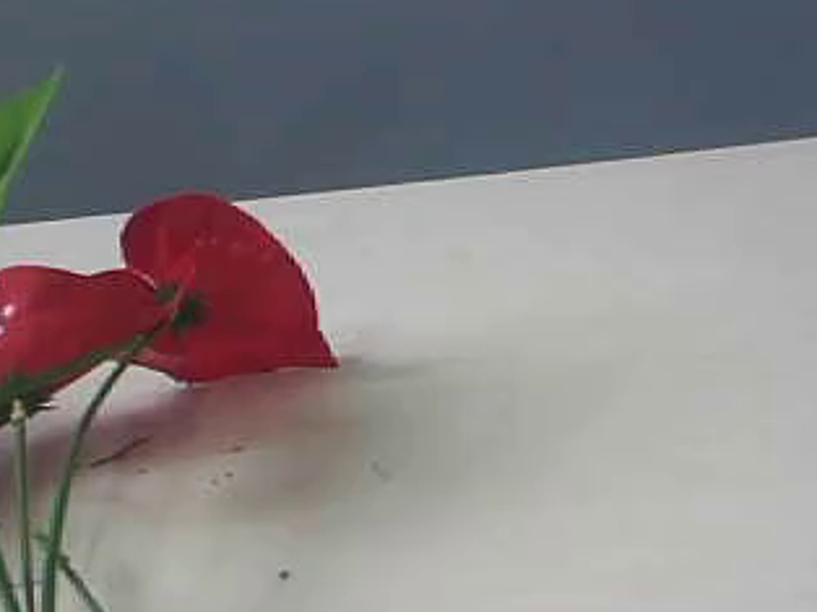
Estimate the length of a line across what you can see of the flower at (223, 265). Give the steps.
Real size ≈ 7.6 cm
Edges: (216, 195), (236, 373)
Apparent size = √((236 - 216)² + (373 - 195)²) = 179 px
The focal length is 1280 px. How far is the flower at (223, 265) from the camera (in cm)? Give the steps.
Depth = focal length · real size / apparent size = 1280 · 7.6 / 179 = 54.3 cm
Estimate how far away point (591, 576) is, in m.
0.432
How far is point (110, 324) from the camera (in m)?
0.485
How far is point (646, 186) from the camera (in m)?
0.694
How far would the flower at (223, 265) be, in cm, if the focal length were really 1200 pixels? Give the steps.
Depth = focal length · real size / apparent size = 1200 · 7.6 / 179 = 50.9 cm
